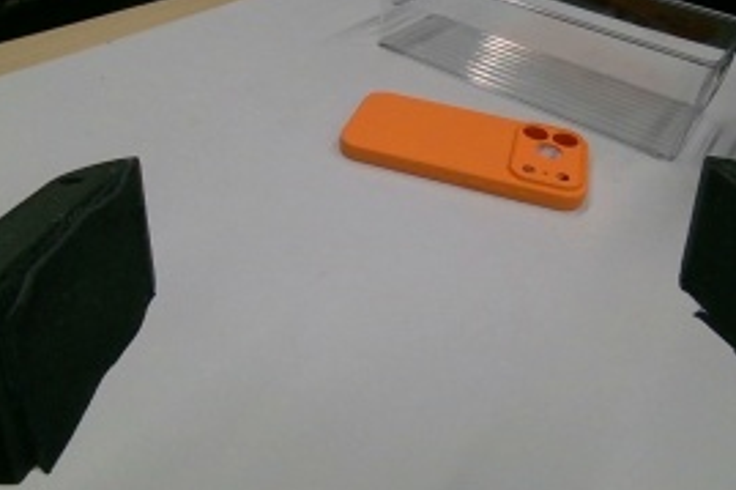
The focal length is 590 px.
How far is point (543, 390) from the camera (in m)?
0.246
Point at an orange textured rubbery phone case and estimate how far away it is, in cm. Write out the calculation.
Location: (515, 160)
Opposite edges: (353, 118), (587, 175)
Apparent span = sqrt((587 - 353)^2 + (175 - 118)^2) = 241 px
True span ≈ 15.0 cm
Depth = focal length * true span / apparent span = 590 * 15.0 / 241 = 36.7 cm
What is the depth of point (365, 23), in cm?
54.5
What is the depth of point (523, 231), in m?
0.328
